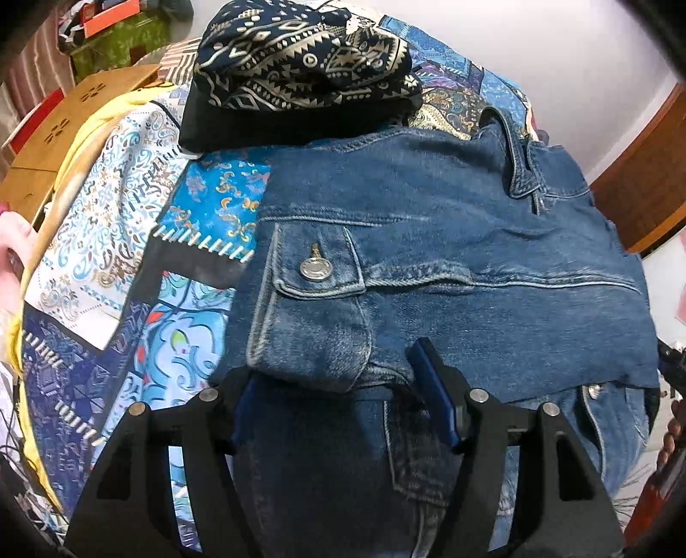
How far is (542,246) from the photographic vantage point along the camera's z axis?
17.0 centimetres

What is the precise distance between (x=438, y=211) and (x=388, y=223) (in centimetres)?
4.4

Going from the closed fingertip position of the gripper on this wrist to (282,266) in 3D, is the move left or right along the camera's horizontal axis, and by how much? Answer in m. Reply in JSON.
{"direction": "left", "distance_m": 0.030}

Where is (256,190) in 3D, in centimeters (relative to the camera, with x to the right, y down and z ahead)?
(-7.8, -7.7, 21.7)

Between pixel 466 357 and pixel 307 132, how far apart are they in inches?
9.09

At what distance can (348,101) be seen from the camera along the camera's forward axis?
197 millimetres

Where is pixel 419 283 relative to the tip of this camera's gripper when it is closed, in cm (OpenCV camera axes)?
(4.1, -3.1, 0.5)

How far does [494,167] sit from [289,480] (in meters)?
0.286

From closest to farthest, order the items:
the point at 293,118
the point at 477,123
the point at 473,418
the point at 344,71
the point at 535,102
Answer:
the point at 473,418
the point at 344,71
the point at 293,118
the point at 477,123
the point at 535,102

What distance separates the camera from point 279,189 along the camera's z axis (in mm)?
182

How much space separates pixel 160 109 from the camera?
200 mm

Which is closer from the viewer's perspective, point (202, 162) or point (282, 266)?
point (282, 266)

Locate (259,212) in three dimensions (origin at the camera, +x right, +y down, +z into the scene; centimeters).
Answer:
(-5.9, -4.5, 17.4)

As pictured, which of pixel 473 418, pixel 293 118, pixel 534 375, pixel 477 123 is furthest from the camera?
pixel 477 123

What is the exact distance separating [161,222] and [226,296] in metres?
0.103

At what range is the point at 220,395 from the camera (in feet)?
0.236

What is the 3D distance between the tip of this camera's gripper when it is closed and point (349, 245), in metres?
0.055

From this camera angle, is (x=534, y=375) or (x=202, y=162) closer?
(x=534, y=375)

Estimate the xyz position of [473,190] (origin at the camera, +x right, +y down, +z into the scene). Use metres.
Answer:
(0.116, -0.077, 0.205)

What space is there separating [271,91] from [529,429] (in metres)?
0.261

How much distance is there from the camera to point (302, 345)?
0.105 m

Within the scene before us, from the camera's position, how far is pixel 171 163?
209 millimetres

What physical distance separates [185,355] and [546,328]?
0.778ft

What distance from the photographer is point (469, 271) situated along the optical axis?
143mm

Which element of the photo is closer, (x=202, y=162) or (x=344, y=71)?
(x=344, y=71)

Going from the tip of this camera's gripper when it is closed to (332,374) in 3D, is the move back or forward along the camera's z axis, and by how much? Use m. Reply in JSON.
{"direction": "back", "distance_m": 0.027}

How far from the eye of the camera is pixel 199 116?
197 millimetres
